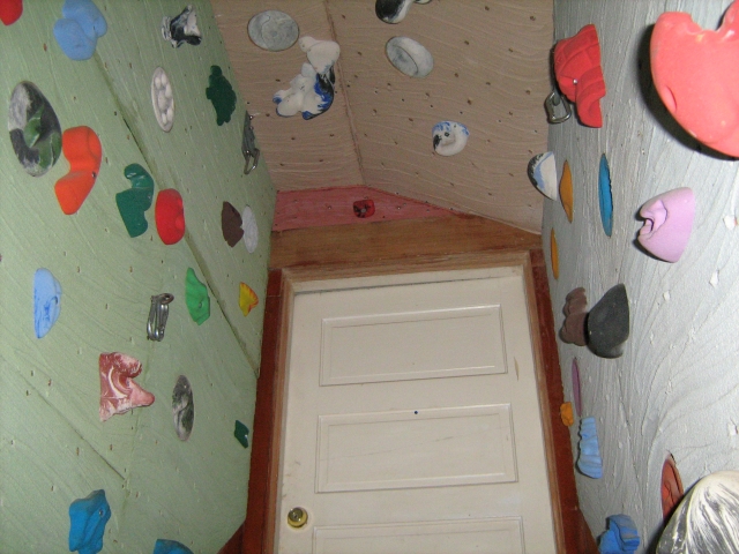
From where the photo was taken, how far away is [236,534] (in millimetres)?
1786

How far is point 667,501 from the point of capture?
95cm

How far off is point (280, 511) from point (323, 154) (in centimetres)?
117

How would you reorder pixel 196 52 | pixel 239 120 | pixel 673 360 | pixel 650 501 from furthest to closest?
pixel 239 120 → pixel 196 52 → pixel 650 501 → pixel 673 360

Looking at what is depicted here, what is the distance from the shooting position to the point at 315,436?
1965 mm

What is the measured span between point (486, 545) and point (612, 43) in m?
1.30

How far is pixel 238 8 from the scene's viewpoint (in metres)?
1.84

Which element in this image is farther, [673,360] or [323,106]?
[323,106]

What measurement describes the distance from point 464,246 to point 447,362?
41 centimetres

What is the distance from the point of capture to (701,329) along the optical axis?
2.52 feet

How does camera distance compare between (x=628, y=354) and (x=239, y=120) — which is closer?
(x=628, y=354)

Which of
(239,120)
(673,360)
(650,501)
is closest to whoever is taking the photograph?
(673,360)

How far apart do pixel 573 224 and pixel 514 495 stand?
0.77m

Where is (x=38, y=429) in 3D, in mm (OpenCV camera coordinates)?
(-502, 232, 985)

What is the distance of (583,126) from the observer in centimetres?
136

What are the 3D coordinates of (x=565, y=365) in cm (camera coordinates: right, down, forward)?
(55, 25, 182)

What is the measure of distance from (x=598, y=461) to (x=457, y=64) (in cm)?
106

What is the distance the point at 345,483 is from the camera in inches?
74.0

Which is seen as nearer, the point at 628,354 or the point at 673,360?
the point at 673,360

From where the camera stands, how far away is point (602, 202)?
1215 mm

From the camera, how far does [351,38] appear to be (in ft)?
6.07

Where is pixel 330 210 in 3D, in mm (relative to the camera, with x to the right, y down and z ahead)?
(-139, -239, 2336)

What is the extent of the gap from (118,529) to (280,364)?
35.0 inches
